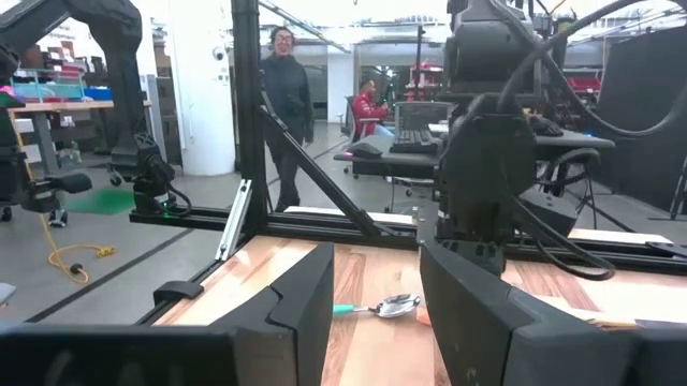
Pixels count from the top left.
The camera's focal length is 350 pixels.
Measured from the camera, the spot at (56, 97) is 10.1ft away.
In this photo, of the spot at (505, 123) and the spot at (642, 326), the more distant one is the spot at (642, 326).
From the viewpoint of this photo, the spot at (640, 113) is 11.1ft away.
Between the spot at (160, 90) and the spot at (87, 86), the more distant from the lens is the spot at (160, 90).
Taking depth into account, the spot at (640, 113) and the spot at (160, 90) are 17.7ft apart.
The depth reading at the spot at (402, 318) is 1.4ft.
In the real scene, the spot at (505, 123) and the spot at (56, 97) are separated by 13.1ft, point to point.
